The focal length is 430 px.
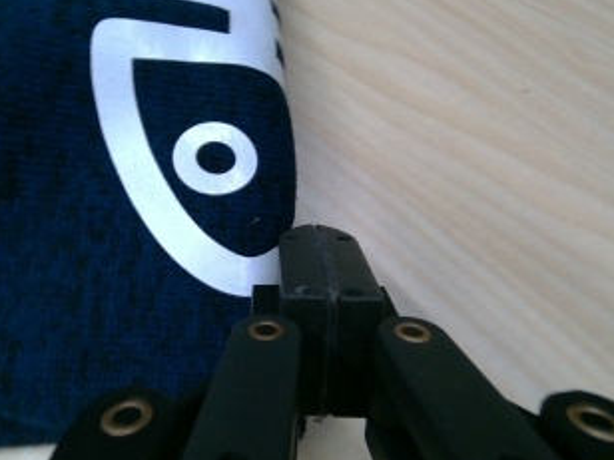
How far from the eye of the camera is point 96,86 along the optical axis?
0.384ft

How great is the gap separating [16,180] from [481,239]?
5.25 inches

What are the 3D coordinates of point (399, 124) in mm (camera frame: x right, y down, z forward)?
(33, -38, 160)

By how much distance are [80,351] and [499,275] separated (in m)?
0.117

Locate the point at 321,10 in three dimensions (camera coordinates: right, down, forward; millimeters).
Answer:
(6, -93, 184)

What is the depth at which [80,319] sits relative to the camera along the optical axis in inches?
3.57

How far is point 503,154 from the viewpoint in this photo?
0.157m

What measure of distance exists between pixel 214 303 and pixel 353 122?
92mm

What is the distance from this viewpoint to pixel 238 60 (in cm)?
14.4

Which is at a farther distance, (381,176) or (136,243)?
(381,176)

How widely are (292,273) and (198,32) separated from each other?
103 mm

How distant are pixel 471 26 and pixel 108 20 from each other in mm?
143

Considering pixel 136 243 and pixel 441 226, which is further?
pixel 441 226

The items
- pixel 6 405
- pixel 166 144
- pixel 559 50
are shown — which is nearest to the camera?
pixel 6 405

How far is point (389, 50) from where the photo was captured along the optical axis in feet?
0.578

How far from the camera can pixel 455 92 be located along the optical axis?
169 millimetres

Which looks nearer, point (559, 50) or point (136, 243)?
point (136, 243)

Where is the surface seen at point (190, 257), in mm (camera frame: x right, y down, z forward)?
(-28, 7, 103)

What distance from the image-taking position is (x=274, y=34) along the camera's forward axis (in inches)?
6.18

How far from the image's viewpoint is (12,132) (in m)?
0.102

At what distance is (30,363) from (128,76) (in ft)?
0.267

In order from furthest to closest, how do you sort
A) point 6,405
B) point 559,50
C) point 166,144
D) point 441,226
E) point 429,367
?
point 559,50
point 441,226
point 166,144
point 6,405
point 429,367

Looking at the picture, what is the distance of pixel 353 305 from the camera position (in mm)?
77
